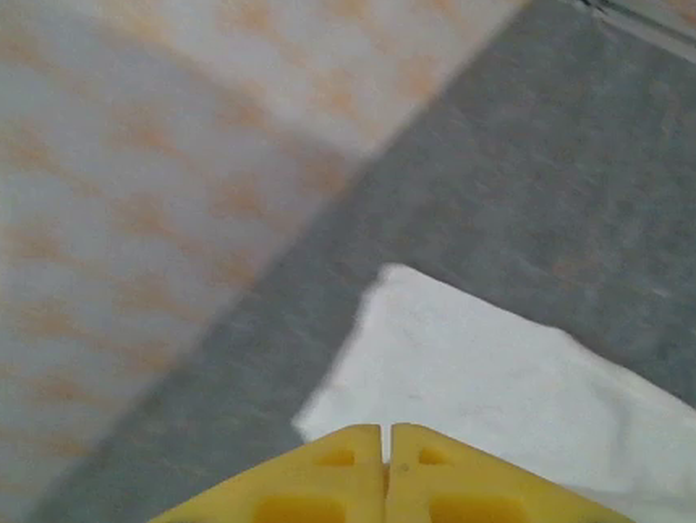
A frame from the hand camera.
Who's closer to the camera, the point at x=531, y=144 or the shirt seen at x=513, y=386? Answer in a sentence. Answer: The shirt seen at x=513, y=386 is nearer the lens.
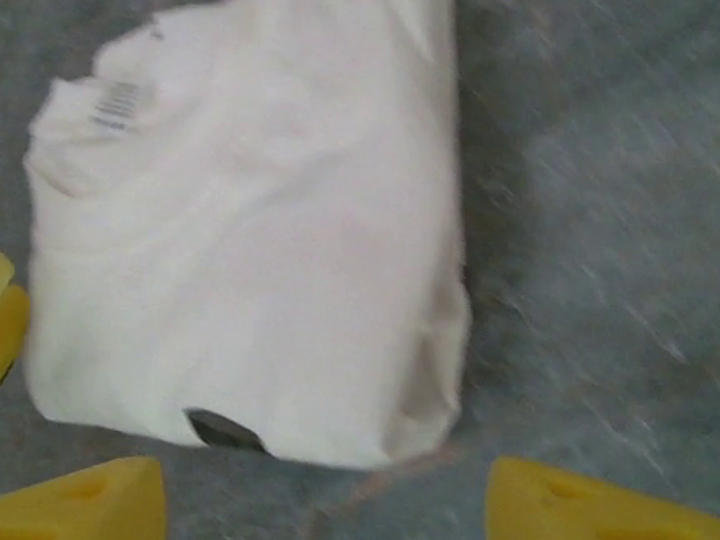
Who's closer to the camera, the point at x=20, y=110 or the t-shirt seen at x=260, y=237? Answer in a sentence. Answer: The t-shirt seen at x=260, y=237 is nearer the lens.
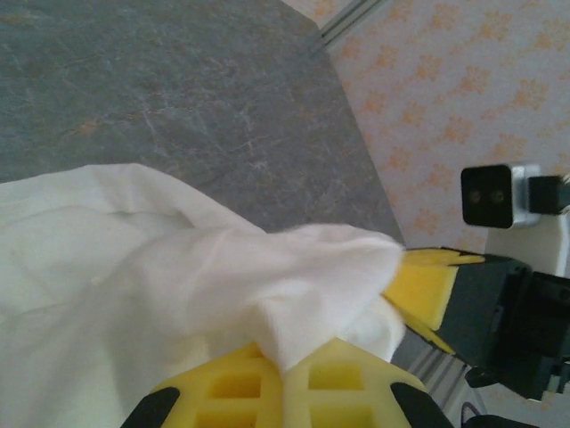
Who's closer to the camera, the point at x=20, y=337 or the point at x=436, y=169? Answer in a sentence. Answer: The point at x=20, y=337 is nearer the lens.
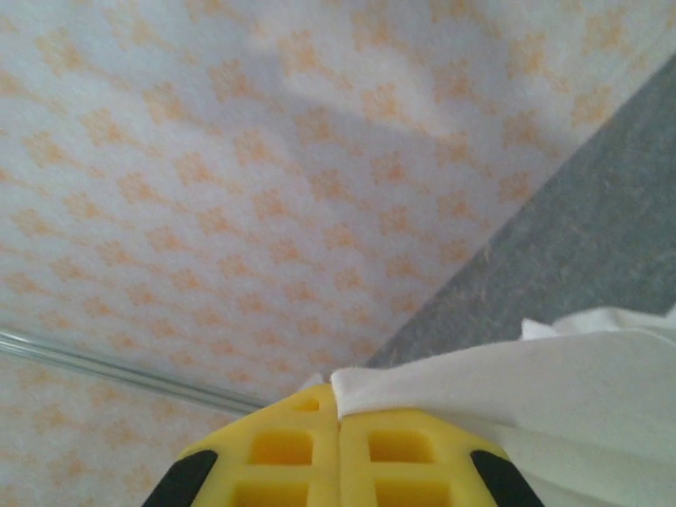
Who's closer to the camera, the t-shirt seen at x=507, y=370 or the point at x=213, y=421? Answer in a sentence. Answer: The t-shirt seen at x=507, y=370 is nearer the lens.
